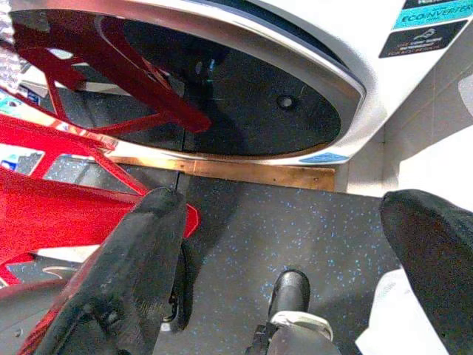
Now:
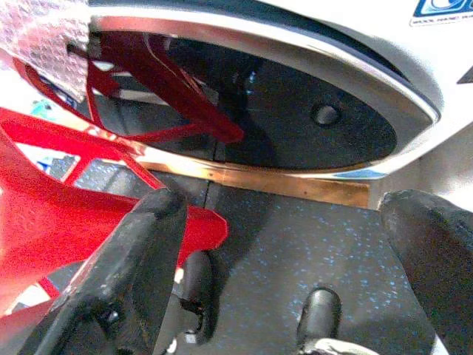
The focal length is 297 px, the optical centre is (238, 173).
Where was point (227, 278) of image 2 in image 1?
[200, 266]
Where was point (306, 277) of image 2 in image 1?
[276, 261]
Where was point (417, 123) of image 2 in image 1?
[351, 97]
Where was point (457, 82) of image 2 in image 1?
[379, 56]
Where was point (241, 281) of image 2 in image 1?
[213, 268]
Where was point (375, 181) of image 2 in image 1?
[339, 165]
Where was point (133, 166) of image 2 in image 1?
[102, 160]
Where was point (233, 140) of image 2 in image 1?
[199, 129]
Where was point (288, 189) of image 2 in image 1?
[257, 177]
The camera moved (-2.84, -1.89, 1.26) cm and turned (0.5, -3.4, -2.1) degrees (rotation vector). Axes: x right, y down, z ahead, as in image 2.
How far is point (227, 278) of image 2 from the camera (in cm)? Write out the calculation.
Same point in image 1: (200, 266)
Lens distortion: small
With the camera's turn undone = (200, 266) rotated by (-0.5, 3.4, 2.1) degrees = (214, 267)
Disparity in x = 214 - 227 = -13 px
Pixels from centre = 214 - 238 = -24 px
Depth = (focal length * move right - pixels from centre * move ahead) / disparity = (297 * (-2.84) - (-24) * 1.26) / (-13) = (-843.48 - (-30.24)) / (-13) = -813.24 / (-13) = 62.6 cm
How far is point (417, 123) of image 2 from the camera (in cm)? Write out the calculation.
Same point in image 1: (351, 97)
Lens distortion: small
With the camera's turn undone = (351, 97) rotated by (-0.5, 3.4, 2.1) degrees = (374, 102)
Disparity in x = 374 - 417 = -43 px
Pixels from centre = 374 - 238 = 136 px
Depth = (focal length * move right - pixels from centre * move ahead) / disparity = (297 * (-2.84) - 136 * 1.26) / (-43) = (-843.48 - 171.36) / (-43) = -1014.84 / (-43) = 23.6 cm
